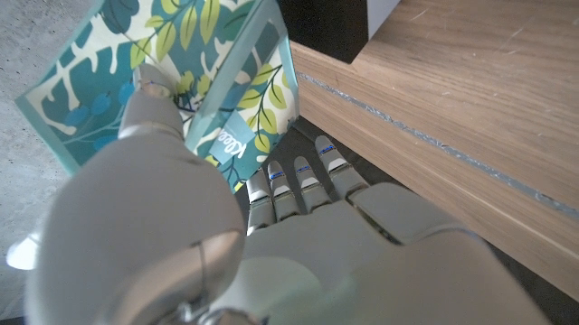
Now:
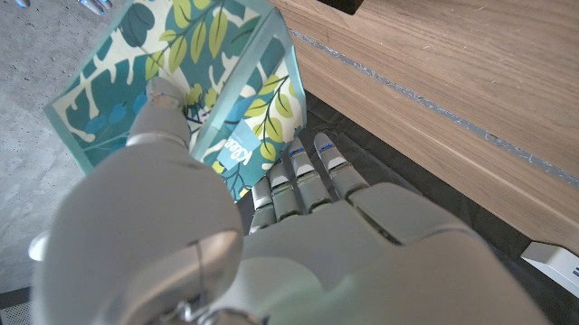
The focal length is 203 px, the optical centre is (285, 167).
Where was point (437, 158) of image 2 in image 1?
[472, 212]
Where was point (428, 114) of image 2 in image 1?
[456, 163]
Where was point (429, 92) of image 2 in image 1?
[454, 140]
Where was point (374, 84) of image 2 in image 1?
[390, 128]
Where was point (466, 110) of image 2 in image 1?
[505, 164]
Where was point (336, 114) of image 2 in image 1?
[351, 153]
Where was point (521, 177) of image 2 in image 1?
out of view
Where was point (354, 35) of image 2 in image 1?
[363, 80]
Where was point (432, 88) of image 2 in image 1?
[458, 136]
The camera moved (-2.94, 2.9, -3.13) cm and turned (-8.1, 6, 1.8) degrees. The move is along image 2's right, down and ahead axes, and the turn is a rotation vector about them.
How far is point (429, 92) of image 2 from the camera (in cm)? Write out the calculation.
In image 1: (454, 140)
Lens distortion: small, but non-square pixels can throw off triangulation
Depth ≈ 31.8 cm
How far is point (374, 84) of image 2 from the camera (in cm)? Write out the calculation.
In image 1: (390, 128)
Lens distortion: small, but non-square pixels can throw off triangulation
Depth ≈ 40.2 cm
